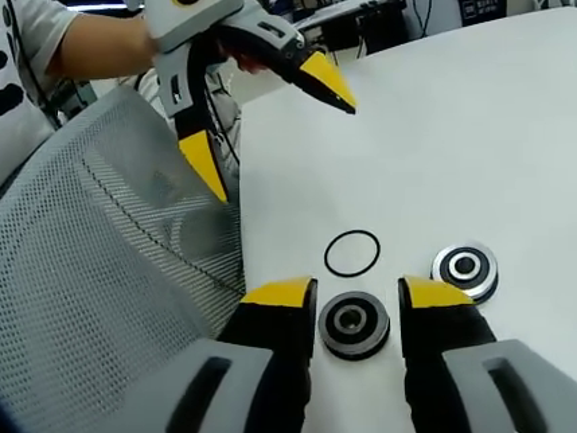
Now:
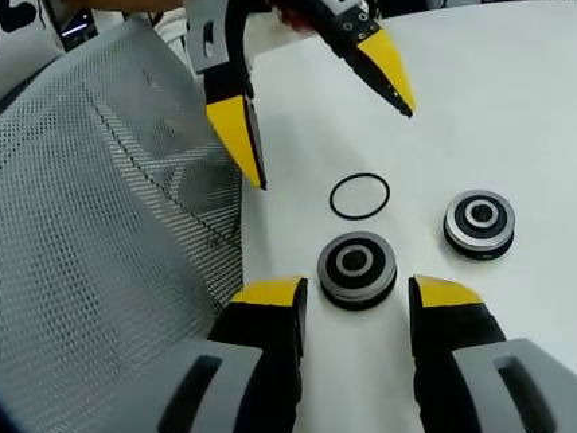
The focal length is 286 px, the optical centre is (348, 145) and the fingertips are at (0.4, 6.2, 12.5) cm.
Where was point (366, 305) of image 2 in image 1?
[365, 355]
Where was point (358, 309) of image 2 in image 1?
[358, 359]
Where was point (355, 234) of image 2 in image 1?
[350, 294]
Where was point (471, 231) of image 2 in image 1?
[456, 283]
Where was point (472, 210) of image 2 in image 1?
[456, 263]
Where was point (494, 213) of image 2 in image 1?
[476, 263]
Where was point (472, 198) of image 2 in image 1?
[455, 251]
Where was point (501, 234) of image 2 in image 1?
[485, 281]
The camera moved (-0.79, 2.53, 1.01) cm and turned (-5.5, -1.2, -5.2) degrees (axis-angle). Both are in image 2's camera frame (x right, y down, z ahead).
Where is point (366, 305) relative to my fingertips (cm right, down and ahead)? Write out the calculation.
Match in image 1: (365, 355)
Lens distortion: too large to triangulate
Depth by eye ≈ 13.1 cm
Right of the camera ≈ 1.0 cm
Down from the camera ≈ 8.3 cm
Offset = (right, down, depth) − fingertips = (1.0, 8.3, 13.1) − (0.4, 6.2, 12.5) = (0.6, 2.1, 0.6) cm
Between the fingers? no
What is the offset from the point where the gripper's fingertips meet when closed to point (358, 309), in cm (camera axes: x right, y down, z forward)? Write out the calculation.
Match in image 1: (358, 359)
Lens distortion: too large to triangulate
Depth by eye ≈ 13.4 cm
Right of the camera ≈ 0.5 cm
Down from the camera ≈ 8.8 cm
Offset = (right, down, depth) − fingertips = (0.5, 8.8, 13.4) − (0.4, 6.2, 12.5) = (0.1, 2.6, 0.9) cm
Between the fingers? no
